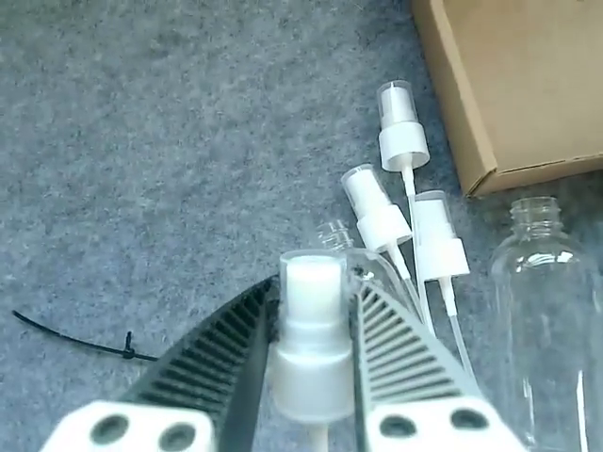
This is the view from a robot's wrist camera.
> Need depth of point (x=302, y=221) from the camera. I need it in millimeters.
Depth: 223 millimeters.
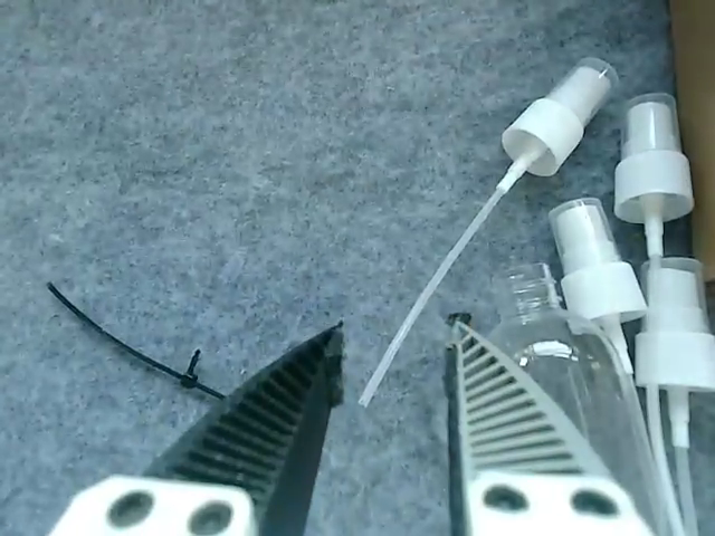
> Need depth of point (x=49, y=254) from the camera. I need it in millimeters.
Depth: 214 millimeters.
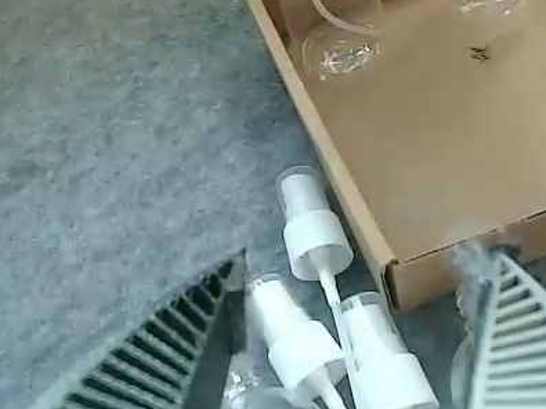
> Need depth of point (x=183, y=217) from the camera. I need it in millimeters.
Depth: 263 millimeters.
